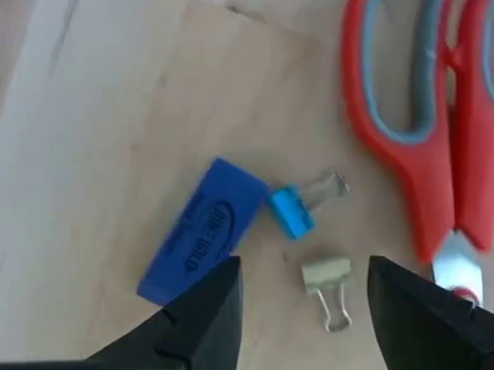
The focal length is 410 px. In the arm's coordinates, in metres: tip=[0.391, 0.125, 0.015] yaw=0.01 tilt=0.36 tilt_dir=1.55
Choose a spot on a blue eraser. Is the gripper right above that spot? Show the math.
Blue eraser: pixel (231, 195)
Where the gripper would land: (311, 268)
Offset right in the picture ≈ -0.024 m
Offset up in the picture ≈ 0.022 m
Picture right, in the arm's axes = (cos(yaw), sin(yaw)) = (cos(0.01), sin(0.01)) = (1.000, 0.010)
Picture up, in the arm's axes = (-sin(yaw), cos(yaw)) = (-0.010, 1.000)
Move = offset right × picture right + offset up × picture up = -0.024 × (1.000, 0.010) + 0.022 × (-0.010, 1.000) = (-0.024, 0.022) m
Target = tip + move = (0.391, 0.125) + (-0.024, 0.022) = (0.367, 0.147) m
Length of the move = √((-0.024)² + 0.022²) = 0.033 m
Lined up (within 0.02 m)? 0.033 ≥ 0.02, so no
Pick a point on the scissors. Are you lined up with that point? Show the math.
Scissors: pixel (445, 156)
Where the gripper would land: (311, 268)
Offset right in the picture ≈ 0.039 m
Offset up in the picture ≈ 0.035 m
Picture right, in the arm's axes = (cos(yaw), sin(yaw)) = (cos(0.01), sin(0.01)) = (1.000, 0.010)
Picture up, in the arm's axes = (-sin(yaw), cos(yaw)) = (-0.010, 1.000)
Move = offset right × picture right + offset up × picture up = 0.039 × (1.000, 0.010) + 0.035 × (-0.010, 1.000) = (0.039, 0.035) m
Target = tip + move = (0.391, 0.125) + (0.039, 0.035) = (0.430, 0.160) m
Length of the move = √(0.039² + 0.035²) = 0.052 m
Lined up (within 0.02 m)? 0.052 ≥ 0.02, so no
